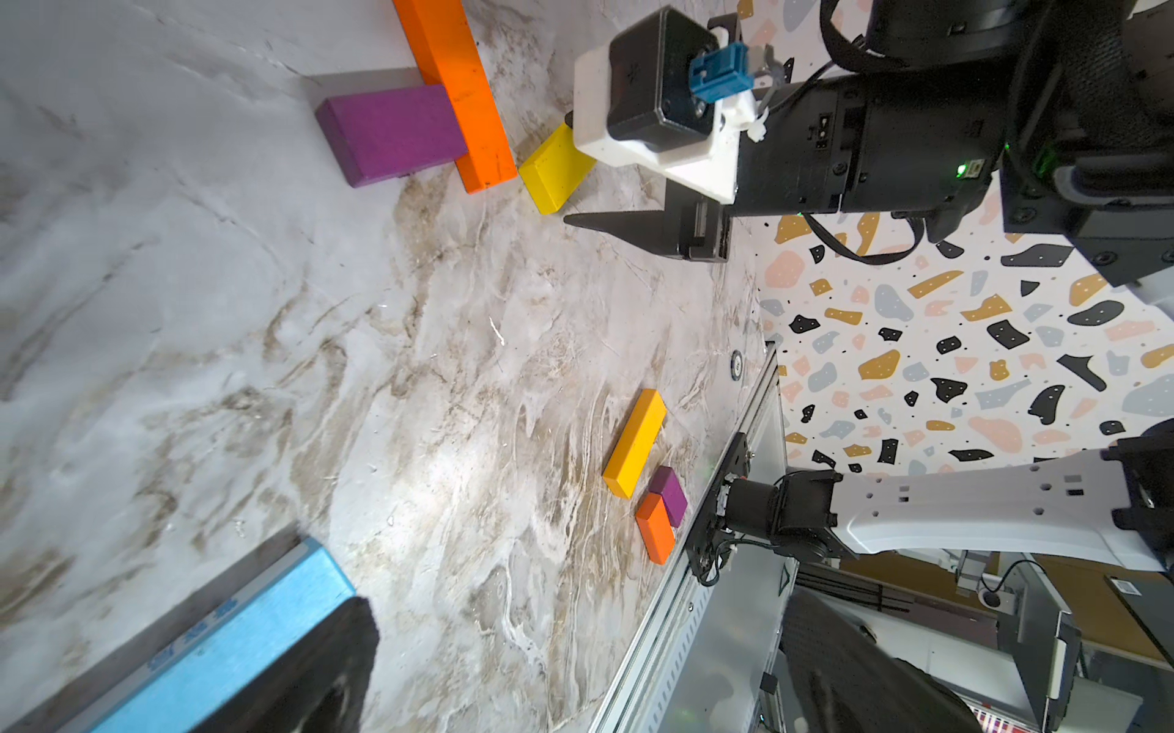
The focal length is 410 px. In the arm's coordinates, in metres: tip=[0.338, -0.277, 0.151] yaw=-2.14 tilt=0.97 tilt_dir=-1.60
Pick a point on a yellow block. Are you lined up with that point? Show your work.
Yellow block: at (630, 456)
Going straight down, the gripper lands at: (336, 499)
Error right in the image ~ 0.214 m
Error up in the image ~ -0.016 m, ignoring height (the point only appears above the landing spot because of the viewpoint)
Image right, in the arm's axes = (cos(yaw), sin(yaw)) = (cos(-2.14), sin(-2.14)) = (-0.539, -0.842)
Image up, in the arm's axes = (-sin(yaw), cos(yaw)) = (0.842, -0.539)
Move = error right * image right + error up * image up = 0.214 * (-0.539, -0.842) + (-0.016) * (0.842, -0.539) = (-0.129, -0.172) m
Target = tip + move = (0.338, -0.277) + (-0.129, -0.172) = (0.209, -0.449) m
Length of the move = sqrt((-0.129)**2 + (-0.172)**2) = 0.215 m
Lined up (within 0.02 m)? 0.215 >= 0.02, so no
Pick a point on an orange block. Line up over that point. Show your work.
Orange block: at (654, 525)
Going straight down, the gripper lands at: (336, 499)
Error right in the image ~ 0.261 m
Error up in the image ~ -0.083 m
Image right, in the arm's axes = (cos(yaw), sin(yaw)) = (cos(-2.14), sin(-2.14)) = (-0.539, -0.842)
Image up, in the arm's axes = (-sin(yaw), cos(yaw)) = (0.842, -0.539)
Move = error right * image right + error up * image up = 0.261 * (-0.539, -0.842) + (-0.083) * (0.842, -0.539) = (-0.211, -0.175) m
Target = tip + move = (0.338, -0.277) + (-0.211, -0.175) = (0.127, -0.452) m
Length of the move = sqrt((-0.211)**2 + (-0.175)**2) = 0.274 m
Lined up already (within 0.02 m)? 0.274 >= 0.02, so no
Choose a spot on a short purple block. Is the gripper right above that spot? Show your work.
Short purple block: at (393, 133)
Going straight down, the gripper lands at: (336, 499)
Error right in the image ~ 0.018 m
Error up in the image ~ 0.148 m
Image right, in the arm's axes = (cos(yaw), sin(yaw)) = (cos(-2.14), sin(-2.14)) = (-0.539, -0.842)
Image up, in the arm's axes = (-sin(yaw), cos(yaw)) = (0.842, -0.539)
Move = error right * image right + error up * image up = 0.018 * (-0.539, -0.842) + 0.148 * (0.842, -0.539) = (0.115, -0.095) m
Target = tip + move = (0.338, -0.277) + (0.115, -0.095) = (0.453, -0.372) m
Length of the move = sqrt(0.115**2 + (-0.095)**2) = 0.149 m
Lined up (within 0.02 m)? 0.149 >= 0.02, so no
